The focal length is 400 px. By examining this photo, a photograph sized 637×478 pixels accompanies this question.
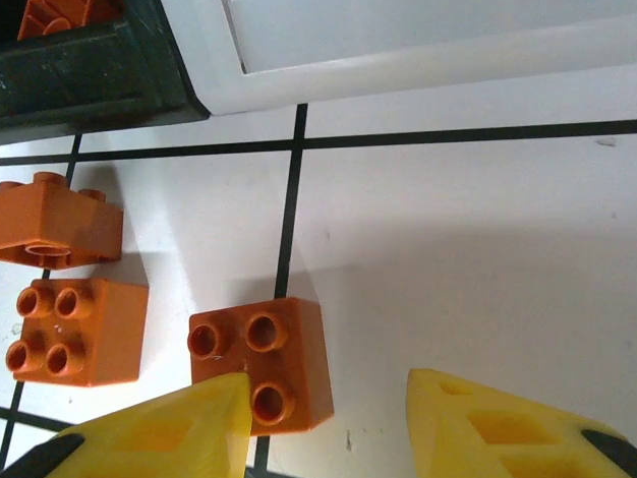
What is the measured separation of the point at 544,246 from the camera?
101 mm

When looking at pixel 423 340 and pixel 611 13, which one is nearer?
pixel 611 13

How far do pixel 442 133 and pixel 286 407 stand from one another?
0.085 meters

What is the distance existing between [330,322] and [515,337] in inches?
1.90

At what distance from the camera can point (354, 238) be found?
118 millimetres

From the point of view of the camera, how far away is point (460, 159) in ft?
0.373

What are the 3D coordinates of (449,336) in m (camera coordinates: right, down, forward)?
(0.034, 0.025, 0.104)

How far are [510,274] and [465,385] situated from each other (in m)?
0.037

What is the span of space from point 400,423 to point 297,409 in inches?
1.14

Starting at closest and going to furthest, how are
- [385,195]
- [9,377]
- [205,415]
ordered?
1. [205,415]
2. [385,195]
3. [9,377]

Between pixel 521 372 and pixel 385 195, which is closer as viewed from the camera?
pixel 521 372

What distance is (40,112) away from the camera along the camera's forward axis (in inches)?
4.98

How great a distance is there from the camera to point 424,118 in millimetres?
120

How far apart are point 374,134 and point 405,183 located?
0.019 m

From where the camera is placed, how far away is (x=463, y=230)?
0.109 meters

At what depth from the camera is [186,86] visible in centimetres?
10.6

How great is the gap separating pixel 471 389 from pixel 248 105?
0.086 m

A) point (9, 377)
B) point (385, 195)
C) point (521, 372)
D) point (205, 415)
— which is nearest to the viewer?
point (205, 415)

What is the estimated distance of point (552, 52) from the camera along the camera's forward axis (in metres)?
0.082

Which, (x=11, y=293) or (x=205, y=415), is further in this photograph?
(x=11, y=293)

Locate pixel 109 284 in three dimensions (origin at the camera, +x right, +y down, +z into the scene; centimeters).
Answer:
(-6.4, 1.4, 12.2)

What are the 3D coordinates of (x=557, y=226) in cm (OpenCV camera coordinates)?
(6.1, -0.3, 10.2)

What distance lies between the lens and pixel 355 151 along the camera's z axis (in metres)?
0.125
